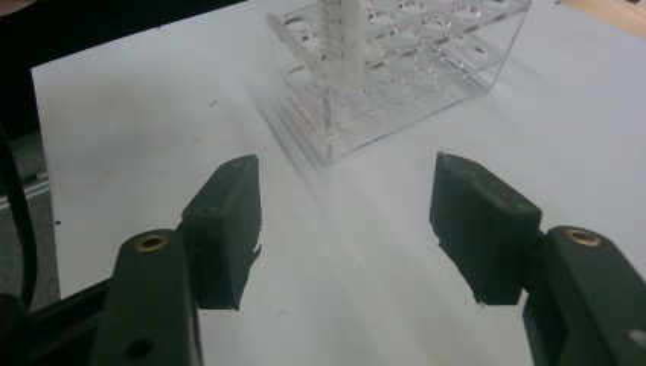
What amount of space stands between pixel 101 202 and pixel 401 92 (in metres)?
0.22

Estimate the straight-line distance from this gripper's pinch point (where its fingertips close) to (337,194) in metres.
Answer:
0.10

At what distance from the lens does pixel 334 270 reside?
187 mm

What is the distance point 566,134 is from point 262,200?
0.22 m

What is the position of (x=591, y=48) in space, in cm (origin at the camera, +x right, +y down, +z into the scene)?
(24.2, -12.1, 29.6)

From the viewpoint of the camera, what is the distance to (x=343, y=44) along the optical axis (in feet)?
0.60

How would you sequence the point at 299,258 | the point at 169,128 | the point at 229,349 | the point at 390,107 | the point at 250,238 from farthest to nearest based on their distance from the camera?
the point at 169,128 > the point at 390,107 > the point at 299,258 > the point at 229,349 > the point at 250,238

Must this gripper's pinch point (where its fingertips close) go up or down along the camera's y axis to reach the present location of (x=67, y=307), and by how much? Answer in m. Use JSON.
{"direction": "down", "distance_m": 0.018}

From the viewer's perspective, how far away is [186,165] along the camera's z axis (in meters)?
0.24

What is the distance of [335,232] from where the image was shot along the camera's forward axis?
20.1cm

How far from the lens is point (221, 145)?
0.25 m

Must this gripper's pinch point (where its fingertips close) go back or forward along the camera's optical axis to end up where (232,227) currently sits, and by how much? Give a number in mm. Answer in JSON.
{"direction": "back", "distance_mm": 33}

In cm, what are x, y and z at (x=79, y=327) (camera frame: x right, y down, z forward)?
(-4.8, 2.9, 6.5)

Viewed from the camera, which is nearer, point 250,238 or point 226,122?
point 250,238

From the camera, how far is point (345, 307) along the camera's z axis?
0.574 feet

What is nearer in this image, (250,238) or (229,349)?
(250,238)

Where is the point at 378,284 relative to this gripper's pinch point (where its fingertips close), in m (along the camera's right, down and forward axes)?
(0.022, 0.049, 0.069)

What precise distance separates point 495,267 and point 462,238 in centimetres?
1.3

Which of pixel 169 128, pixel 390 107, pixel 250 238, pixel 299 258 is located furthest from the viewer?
pixel 169 128

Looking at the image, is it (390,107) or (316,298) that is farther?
(390,107)

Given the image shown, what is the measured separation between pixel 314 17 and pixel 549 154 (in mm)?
185

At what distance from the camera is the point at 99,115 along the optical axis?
0.27 m

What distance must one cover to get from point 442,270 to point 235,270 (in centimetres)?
13.8

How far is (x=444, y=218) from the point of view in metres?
0.10

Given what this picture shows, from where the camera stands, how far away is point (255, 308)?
177mm

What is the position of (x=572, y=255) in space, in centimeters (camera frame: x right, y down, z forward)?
(4.8, 1.4, 6.3)

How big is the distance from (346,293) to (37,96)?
319 millimetres
